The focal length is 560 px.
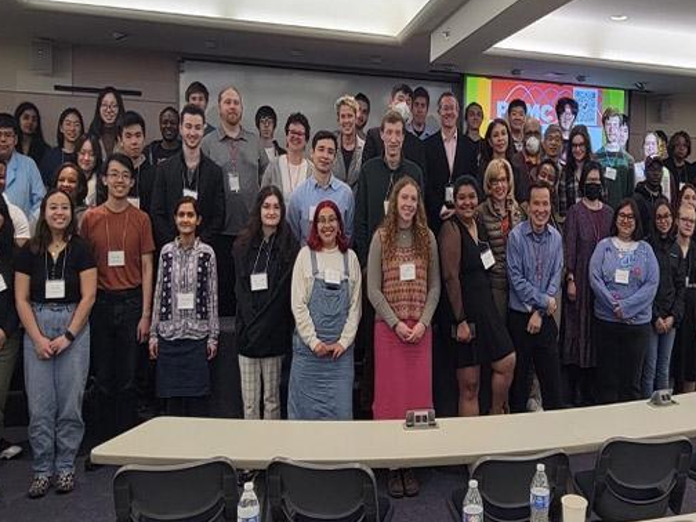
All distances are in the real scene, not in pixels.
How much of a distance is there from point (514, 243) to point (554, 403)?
1.13m

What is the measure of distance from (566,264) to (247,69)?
187 inches

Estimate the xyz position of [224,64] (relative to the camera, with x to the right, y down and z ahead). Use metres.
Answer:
(-1.57, -2.49, 7.08)

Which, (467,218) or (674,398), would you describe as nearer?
(674,398)

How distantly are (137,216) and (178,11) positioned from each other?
10.3ft

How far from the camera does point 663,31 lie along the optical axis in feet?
23.6

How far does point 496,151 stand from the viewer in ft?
14.8

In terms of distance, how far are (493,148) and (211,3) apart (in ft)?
11.0

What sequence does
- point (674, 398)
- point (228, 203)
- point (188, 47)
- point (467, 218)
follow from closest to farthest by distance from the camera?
point (674, 398)
point (467, 218)
point (228, 203)
point (188, 47)

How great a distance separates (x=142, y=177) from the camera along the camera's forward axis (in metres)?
4.35

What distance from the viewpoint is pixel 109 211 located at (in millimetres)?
3496

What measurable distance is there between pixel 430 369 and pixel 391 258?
2.32 ft

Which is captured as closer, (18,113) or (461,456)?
(461,456)

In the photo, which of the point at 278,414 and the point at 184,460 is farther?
the point at 278,414

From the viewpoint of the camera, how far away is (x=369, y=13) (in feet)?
20.6

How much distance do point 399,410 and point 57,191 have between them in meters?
2.43

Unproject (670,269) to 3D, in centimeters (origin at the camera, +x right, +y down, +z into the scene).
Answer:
(251, 7, 439)

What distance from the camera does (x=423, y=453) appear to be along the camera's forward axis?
2189 mm

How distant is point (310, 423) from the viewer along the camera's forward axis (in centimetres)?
250

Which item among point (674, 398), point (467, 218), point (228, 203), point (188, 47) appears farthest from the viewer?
point (188, 47)

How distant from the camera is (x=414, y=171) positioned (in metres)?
3.76

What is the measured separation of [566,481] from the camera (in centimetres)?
213

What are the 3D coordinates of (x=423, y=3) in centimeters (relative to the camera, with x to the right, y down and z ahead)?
(75, -259, 569)
